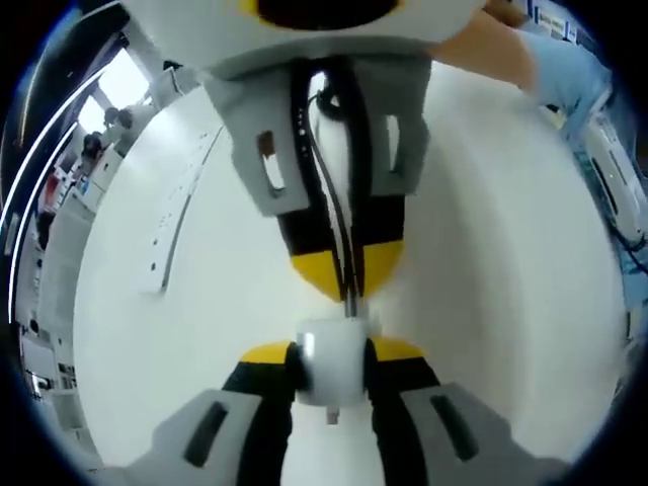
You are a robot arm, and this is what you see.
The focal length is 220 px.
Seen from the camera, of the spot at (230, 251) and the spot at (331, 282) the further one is the spot at (230, 251).
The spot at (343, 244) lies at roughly 15 centimeters from the camera.
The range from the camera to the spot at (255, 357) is 8 centimeters.
